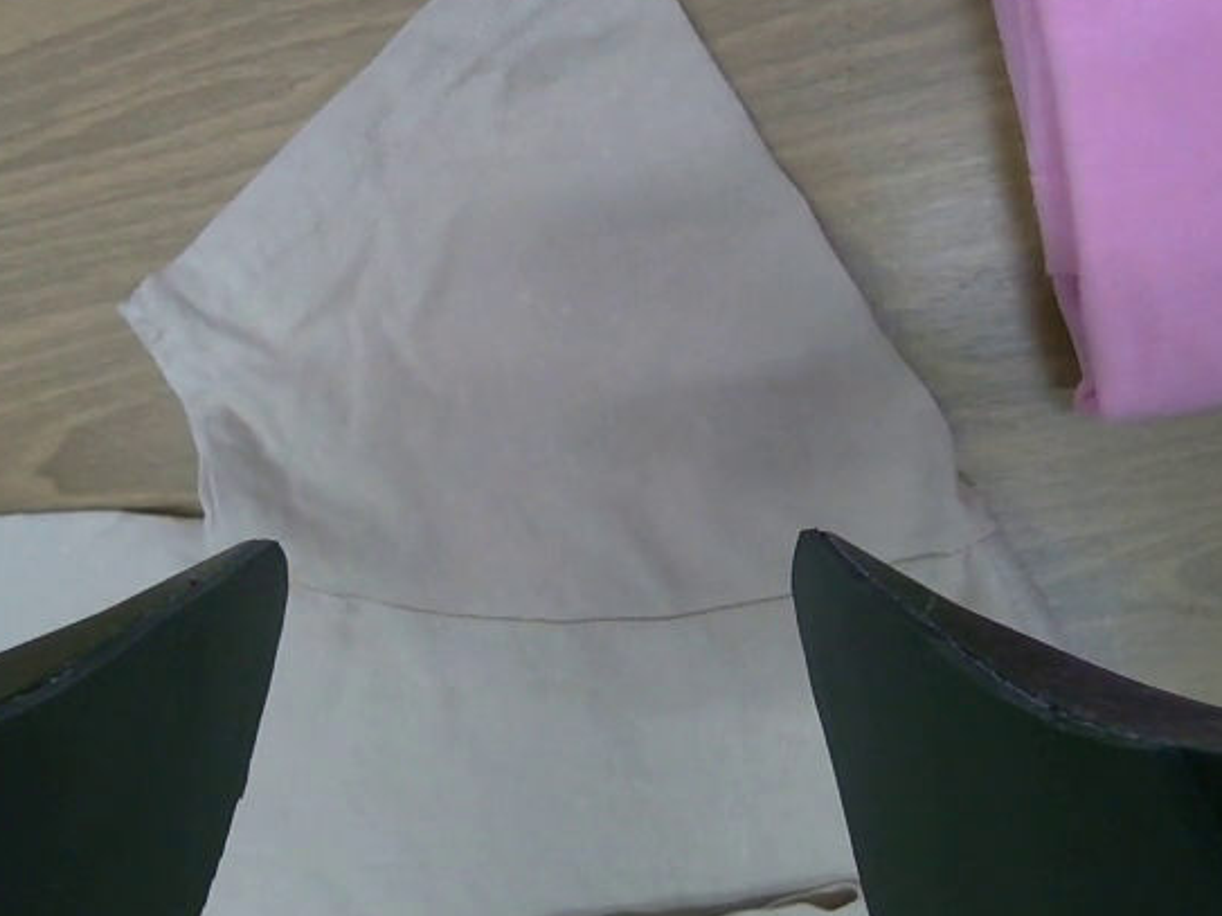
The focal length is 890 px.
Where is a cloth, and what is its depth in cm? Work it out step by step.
Location: (525, 349)
Edges: (245, 191), (702, 906)
Size in the image = sqrt((702 - 245)**2 + (906 - 191)**2) = 849 px
Physical size ~ 24.4 cm
Depth = focal length * physical size / size in the image = 890 * 24.4 / 849 = 25.6 cm
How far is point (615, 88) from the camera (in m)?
0.22
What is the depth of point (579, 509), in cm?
24.4
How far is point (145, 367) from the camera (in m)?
0.27
